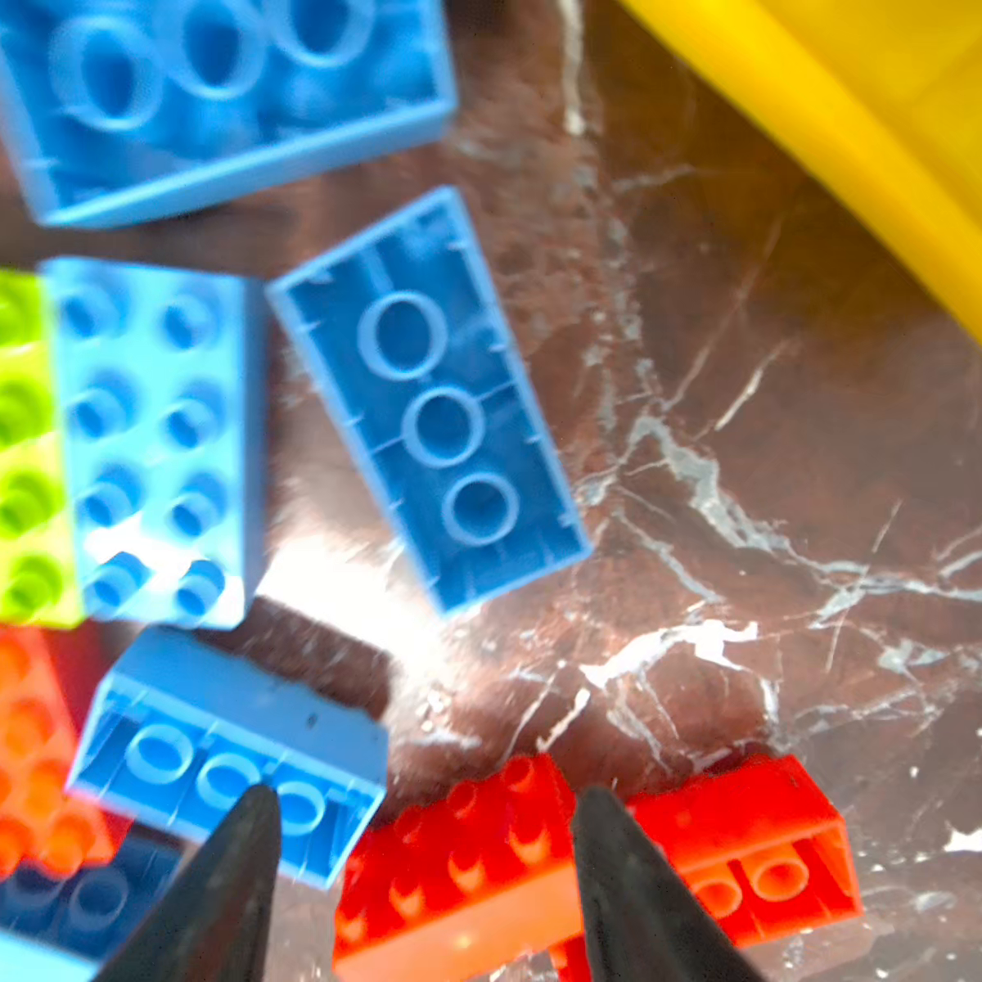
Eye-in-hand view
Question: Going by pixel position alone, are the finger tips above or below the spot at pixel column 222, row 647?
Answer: Below.

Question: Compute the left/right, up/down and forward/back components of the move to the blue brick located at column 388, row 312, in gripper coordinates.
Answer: Left: 0.6 centimetres; up: 7.2 centimetres; forward: 3.3 centimetres.

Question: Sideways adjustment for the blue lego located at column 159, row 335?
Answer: Left: 4.4 centimetres.

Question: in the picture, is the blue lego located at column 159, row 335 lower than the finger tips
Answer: No.

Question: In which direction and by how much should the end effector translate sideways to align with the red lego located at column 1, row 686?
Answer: Left: 9.1 centimetres.

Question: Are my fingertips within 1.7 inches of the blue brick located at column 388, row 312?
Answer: No.

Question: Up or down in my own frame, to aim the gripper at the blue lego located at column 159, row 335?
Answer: Up.

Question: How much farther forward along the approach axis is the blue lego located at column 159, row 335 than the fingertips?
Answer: 3.0 centimetres.

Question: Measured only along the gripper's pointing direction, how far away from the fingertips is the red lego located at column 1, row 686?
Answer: 2.5 centimetres.

